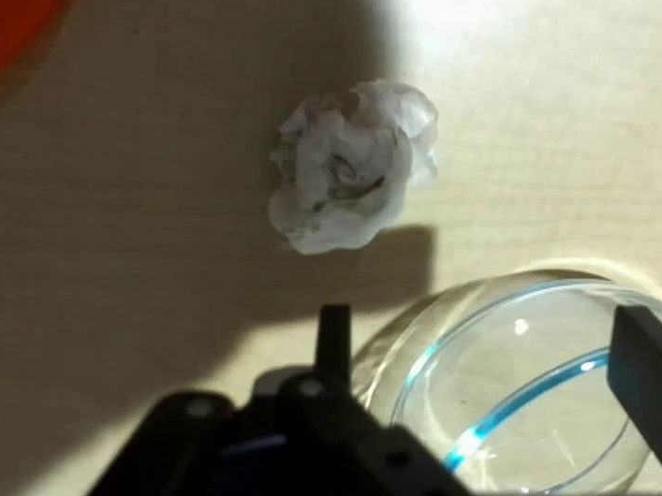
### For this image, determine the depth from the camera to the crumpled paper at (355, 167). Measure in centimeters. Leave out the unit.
22.3

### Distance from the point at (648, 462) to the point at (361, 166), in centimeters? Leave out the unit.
21.0

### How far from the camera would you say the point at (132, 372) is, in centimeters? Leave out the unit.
25.6

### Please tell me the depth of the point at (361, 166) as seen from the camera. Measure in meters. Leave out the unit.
0.222

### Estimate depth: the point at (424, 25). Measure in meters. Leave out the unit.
0.225

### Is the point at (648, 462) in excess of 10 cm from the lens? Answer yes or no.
Yes

